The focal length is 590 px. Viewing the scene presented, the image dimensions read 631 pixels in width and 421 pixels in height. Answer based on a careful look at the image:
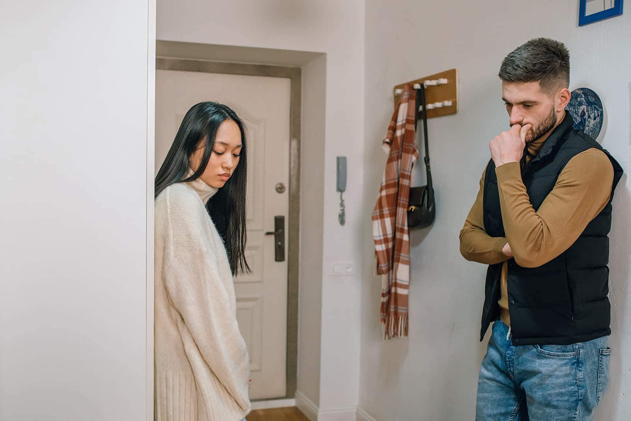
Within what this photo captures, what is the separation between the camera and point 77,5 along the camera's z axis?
4.21 feet

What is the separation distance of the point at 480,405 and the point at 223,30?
2.17 metres

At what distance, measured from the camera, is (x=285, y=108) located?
11.5 feet

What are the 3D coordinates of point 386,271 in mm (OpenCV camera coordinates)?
(331, 282, 2738)

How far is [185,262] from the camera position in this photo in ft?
4.43

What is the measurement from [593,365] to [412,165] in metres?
1.26

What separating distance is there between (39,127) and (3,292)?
361mm

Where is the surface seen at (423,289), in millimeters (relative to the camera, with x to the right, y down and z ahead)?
(490, 359, 2668)

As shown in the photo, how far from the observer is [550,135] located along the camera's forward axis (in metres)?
1.60

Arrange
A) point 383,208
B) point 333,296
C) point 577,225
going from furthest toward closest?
point 333,296, point 383,208, point 577,225

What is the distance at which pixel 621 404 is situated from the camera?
5.46 feet

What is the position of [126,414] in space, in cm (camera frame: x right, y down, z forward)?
(-44, 47, 136)

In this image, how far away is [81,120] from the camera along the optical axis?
4.24ft

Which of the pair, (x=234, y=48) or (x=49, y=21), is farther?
(x=234, y=48)

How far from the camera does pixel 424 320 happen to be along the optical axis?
8.69 feet

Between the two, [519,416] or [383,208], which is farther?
[383,208]

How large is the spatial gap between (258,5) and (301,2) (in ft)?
0.78

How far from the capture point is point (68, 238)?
1.30 m

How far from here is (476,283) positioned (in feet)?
7.55

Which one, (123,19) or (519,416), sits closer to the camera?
(123,19)

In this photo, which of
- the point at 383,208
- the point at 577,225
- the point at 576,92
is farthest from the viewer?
the point at 383,208

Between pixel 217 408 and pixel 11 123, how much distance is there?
779 millimetres

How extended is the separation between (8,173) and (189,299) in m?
0.47
